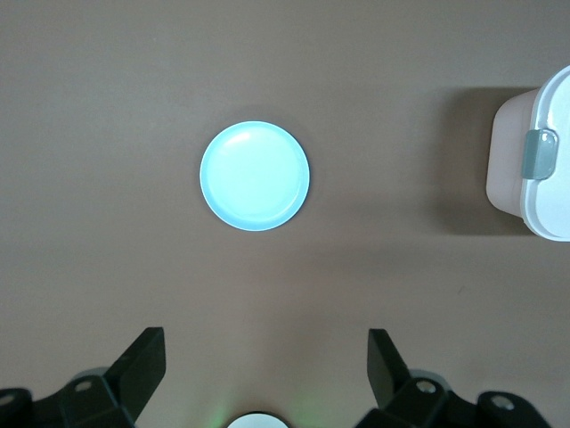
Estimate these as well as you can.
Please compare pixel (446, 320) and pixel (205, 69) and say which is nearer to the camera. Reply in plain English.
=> Pixel (205, 69) is the nearer one.
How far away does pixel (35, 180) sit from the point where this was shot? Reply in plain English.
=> 59.7 cm.
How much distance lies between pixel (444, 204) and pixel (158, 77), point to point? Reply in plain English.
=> Around 54.1 cm.
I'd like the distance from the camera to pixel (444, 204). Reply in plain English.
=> Estimated at 61.9 cm.
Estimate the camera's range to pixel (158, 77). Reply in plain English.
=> 57.0 cm, roughly.
